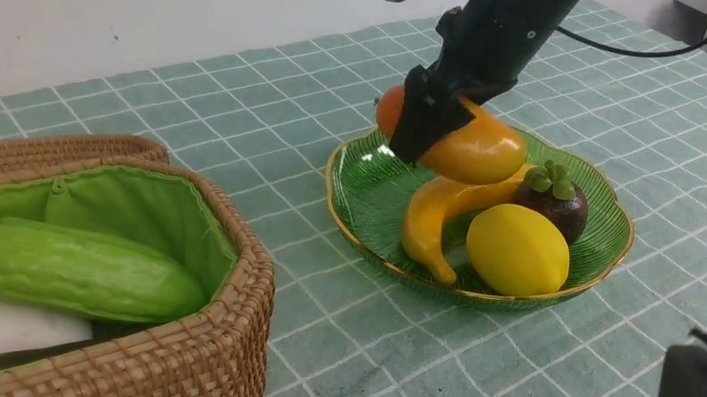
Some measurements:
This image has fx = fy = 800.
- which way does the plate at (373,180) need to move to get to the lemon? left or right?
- Right.
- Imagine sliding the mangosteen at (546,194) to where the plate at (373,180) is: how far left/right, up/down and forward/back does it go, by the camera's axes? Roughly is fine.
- Left: 0.14m / up: 0.01m / forward: 0.06m.
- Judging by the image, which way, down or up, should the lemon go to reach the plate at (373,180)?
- Up.
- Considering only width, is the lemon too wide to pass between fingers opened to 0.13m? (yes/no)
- No.
